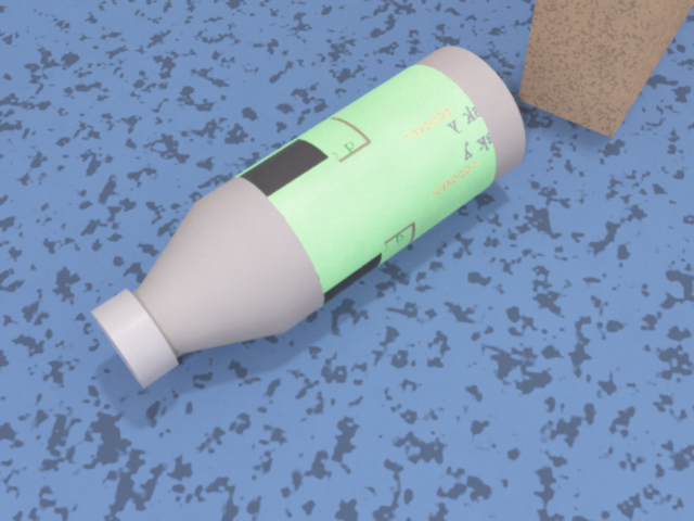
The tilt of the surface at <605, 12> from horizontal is 90°.
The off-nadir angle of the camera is 33°.
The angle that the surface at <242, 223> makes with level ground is 6°.
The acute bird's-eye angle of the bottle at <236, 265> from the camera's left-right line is 39°.
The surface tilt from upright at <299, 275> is 30°.
